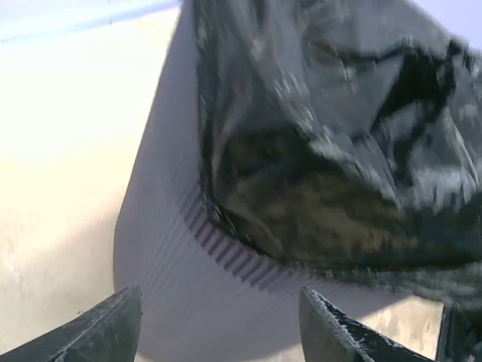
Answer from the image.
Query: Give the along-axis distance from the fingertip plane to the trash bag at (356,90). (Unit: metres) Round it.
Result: 0.08
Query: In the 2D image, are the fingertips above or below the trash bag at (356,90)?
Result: below
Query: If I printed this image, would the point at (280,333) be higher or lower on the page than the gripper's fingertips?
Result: lower
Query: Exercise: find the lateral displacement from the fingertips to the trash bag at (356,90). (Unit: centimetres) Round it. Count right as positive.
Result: 6
